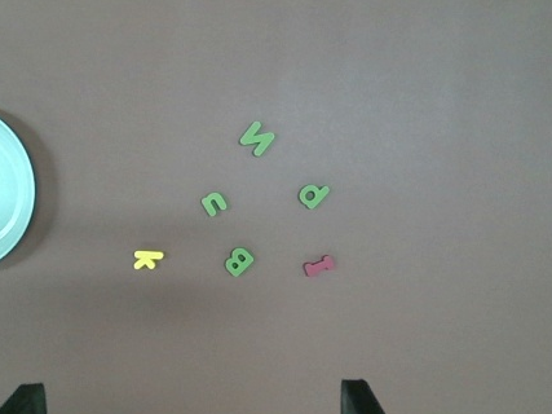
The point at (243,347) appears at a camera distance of 595 mm.
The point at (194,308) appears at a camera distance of 588 mm.
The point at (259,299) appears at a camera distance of 591 mm.
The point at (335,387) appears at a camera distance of 605 mm.
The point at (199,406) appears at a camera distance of 598 mm.
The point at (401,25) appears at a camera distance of 576 mm.
